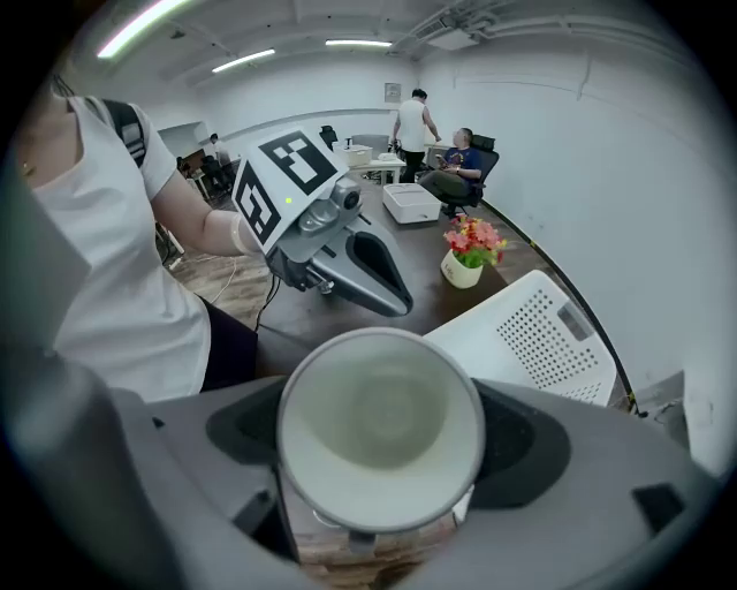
How do the white cup near 375,410 and pixel 523,376 compare, which is closer to the camera? Reply in plain English. -> Of the white cup near 375,410 and pixel 523,376, the camera is closer to the white cup near 375,410.
Tell me: pixel 522,247 or pixel 372,281, which is nearer the camera? Reply in plain English. -> Comparing pixel 522,247 and pixel 372,281, the smaller distance from the camera belongs to pixel 372,281.
Is pixel 469,186 more than 3000mm from where the picture was taken? Reply YES or NO. -> NO
I want to know how far pixel 344,263 is from the camera. Use mm. Reply in plain English. -> In this image, the depth of pixel 344,263 is roughly 148mm.
is pixel 306,373 more distant from the lens than pixel 268,284
Reply YES or NO. -> NO
